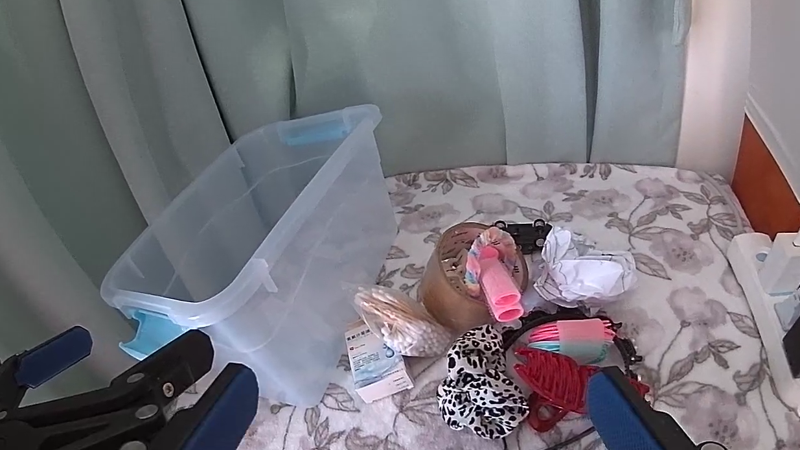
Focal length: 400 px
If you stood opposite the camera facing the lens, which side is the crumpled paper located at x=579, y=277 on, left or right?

Left.

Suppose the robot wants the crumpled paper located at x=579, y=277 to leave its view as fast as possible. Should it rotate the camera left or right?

Left.

